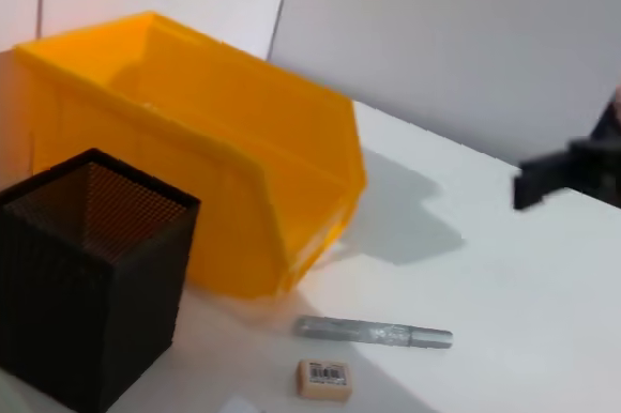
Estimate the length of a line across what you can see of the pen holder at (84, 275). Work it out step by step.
Actual size ≈ 13.5 cm
Edge pixels: (54, 398), (106, 154)
Size in pixels = √((106 - 54)² + (398 - 154)²) = 249 px
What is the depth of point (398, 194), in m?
0.644
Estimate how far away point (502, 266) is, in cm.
58.1
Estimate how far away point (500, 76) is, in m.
0.764
